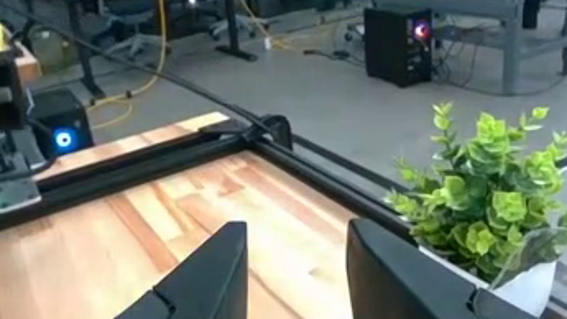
Tell me the distance from the viewpoint to pixel x=421, y=18. Answer: 136.7 inches from the camera.
Which is farther from the spot the photo was taken from, pixel x=106, y=178 or pixel x=147, y=4? Answer: It would be pixel x=147, y=4.
Which is nearer to the camera, would you say: pixel x=270, y=69 or pixel x=377, y=301? Answer: Pixel x=377, y=301 sits closer.
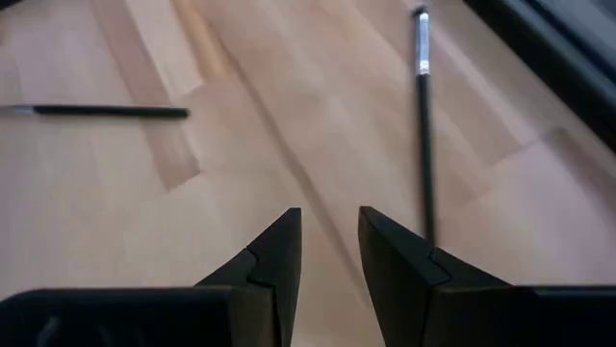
Tell me the distance from the viewpoint to pixel x=94, y=26. Answer: 8.8 inches from the camera.
Which is farther from the spot the photo was taken from, pixel x=110, y=95 or pixel x=583, y=244? Answer: It would be pixel x=110, y=95.
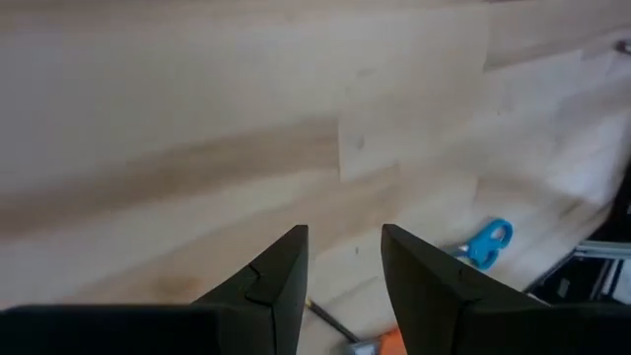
Tell me the distance from the viewpoint to pixel x=272, y=232. Answer: 6.8 inches from the camera.
Which is farther from the spot the photo was taken from, pixel x=472, y=42 or pixel x=23, y=148? Answer: It would be pixel x=472, y=42.
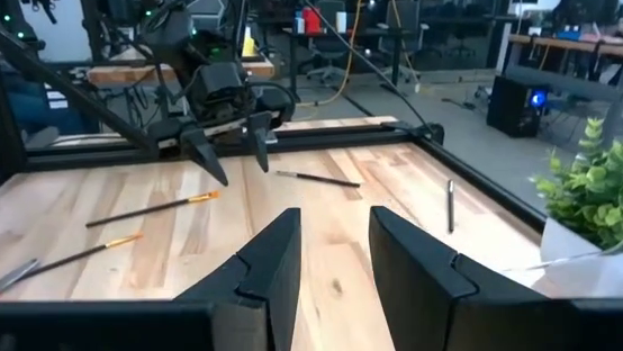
Tell me the distance from the viewpoint to pixel x=482, y=142. Answer: 122.9 inches from the camera.
Which is farther from the spot the photo was taken from, pixel x=61, y=101 or pixel x=80, y=269? Answer: It would be pixel x=61, y=101.
